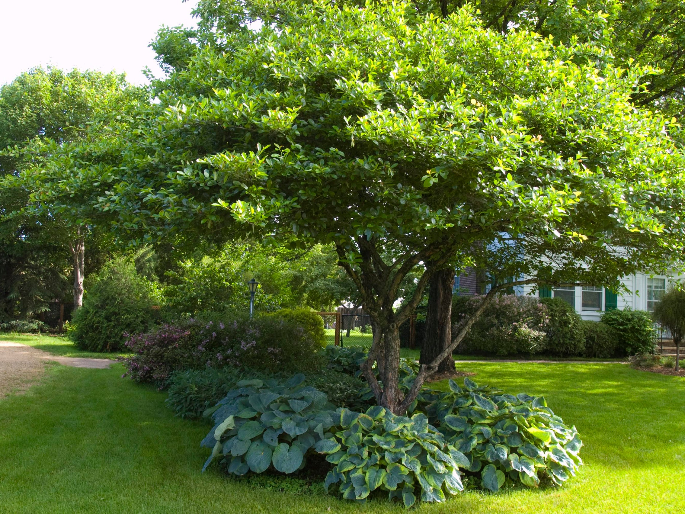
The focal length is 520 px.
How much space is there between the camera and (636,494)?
15.2 feet

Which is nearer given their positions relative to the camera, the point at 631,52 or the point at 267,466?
the point at 267,466

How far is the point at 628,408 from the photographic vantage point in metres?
8.18

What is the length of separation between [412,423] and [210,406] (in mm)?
2998

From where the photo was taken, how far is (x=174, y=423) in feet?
21.2

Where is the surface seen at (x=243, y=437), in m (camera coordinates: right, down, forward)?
(-0.87, 1.58, 4.55)

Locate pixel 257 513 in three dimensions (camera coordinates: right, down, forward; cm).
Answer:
(-64, 193, 391)

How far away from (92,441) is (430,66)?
5125 mm

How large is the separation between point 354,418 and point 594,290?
48.4ft

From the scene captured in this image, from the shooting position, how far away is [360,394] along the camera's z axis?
648 centimetres

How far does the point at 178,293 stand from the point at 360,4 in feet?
36.2

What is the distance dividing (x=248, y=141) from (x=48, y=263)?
2091 cm

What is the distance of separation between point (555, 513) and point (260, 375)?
13.8ft

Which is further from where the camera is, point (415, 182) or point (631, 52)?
point (631, 52)

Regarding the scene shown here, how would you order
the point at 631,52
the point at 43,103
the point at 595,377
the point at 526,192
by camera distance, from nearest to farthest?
the point at 526,192 → the point at 631,52 → the point at 595,377 → the point at 43,103

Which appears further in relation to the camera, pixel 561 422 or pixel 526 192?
pixel 561 422

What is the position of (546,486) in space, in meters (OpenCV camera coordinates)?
(1.83, 2.05, 4.73)

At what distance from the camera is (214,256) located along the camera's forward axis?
636cm

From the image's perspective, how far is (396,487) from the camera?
4.24 meters

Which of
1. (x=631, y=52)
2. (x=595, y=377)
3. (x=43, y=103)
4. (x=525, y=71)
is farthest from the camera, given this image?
(x=43, y=103)

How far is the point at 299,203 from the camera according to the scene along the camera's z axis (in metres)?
4.41

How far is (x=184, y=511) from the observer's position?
389 cm

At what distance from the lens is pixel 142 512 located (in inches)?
151
